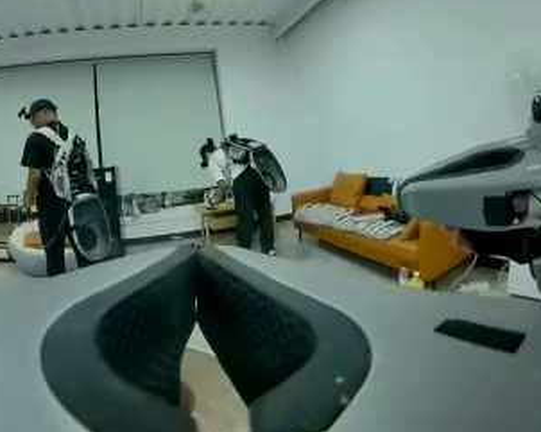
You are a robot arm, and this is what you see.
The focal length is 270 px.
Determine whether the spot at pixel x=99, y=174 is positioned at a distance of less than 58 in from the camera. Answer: no
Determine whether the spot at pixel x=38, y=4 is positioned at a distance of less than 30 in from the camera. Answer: no
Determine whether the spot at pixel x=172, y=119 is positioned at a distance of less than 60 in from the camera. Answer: no
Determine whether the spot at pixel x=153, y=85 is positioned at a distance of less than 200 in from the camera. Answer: yes
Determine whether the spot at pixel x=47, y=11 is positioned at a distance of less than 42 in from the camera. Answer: no
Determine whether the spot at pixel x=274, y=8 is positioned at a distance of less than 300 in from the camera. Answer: yes
